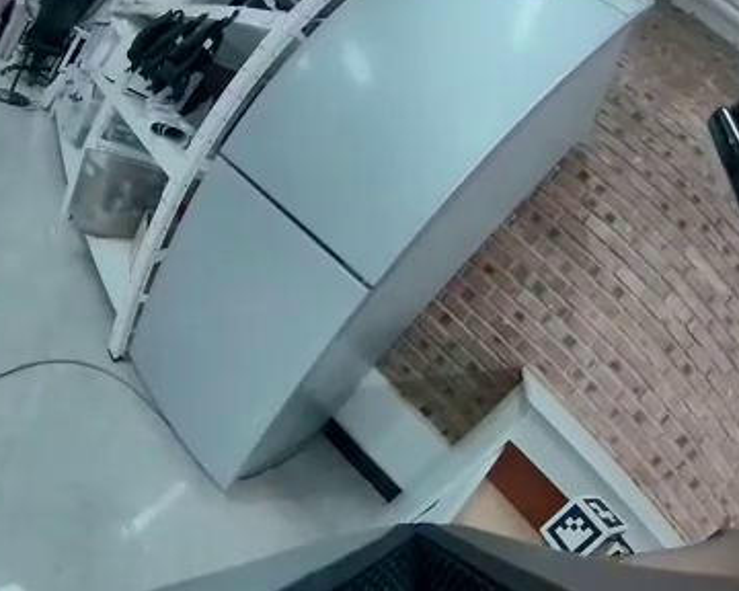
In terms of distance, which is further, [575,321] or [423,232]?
[575,321]

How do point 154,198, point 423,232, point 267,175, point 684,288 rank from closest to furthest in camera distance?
point 423,232
point 267,175
point 684,288
point 154,198

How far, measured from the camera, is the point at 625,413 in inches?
30.33

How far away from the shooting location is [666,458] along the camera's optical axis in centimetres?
67.3

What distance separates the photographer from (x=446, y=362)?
1050 mm

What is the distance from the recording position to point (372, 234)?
53.9cm

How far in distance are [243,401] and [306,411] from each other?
19.9cm

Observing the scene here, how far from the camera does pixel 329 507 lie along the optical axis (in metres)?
0.847

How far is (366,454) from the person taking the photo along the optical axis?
1071mm

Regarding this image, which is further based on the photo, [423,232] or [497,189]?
[497,189]

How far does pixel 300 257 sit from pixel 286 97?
36.5cm

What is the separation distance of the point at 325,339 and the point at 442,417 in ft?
2.226

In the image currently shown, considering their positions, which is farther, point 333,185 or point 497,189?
point 497,189

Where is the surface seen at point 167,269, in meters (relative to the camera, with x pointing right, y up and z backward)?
(-0.517, 0.085, -0.755)

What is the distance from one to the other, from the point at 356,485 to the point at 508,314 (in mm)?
833

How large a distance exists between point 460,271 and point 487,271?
0.304 ft

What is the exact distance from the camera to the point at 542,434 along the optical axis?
1.428 ft

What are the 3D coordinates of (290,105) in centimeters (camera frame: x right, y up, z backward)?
(-16.9, 40.4, -63.6)

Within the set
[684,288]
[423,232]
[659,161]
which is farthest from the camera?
[659,161]

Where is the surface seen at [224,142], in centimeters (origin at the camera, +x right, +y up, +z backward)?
(-34.4, 37.5, -71.9)

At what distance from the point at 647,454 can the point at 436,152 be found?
1133 mm

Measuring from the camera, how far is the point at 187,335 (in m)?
0.711

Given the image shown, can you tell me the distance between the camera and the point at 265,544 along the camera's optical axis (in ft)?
2.029
